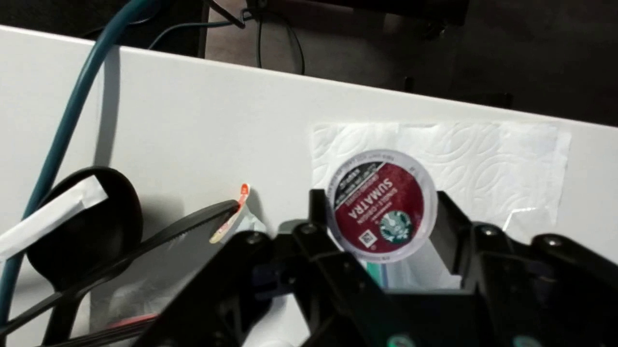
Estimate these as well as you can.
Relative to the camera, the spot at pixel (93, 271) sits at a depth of 9.3 in.
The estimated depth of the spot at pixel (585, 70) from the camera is 44.2 in.
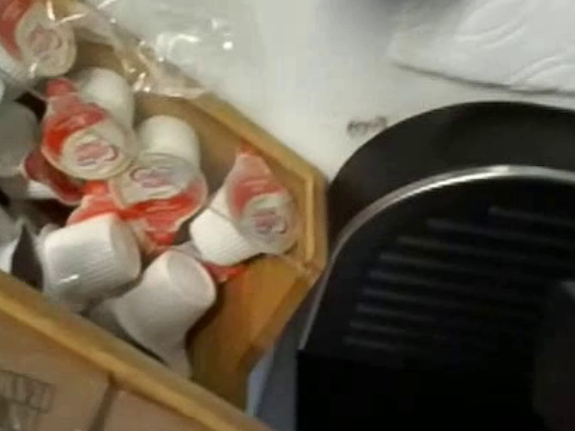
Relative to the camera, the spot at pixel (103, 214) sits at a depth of 15.1 in.
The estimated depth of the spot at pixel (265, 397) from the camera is 17.7 in.
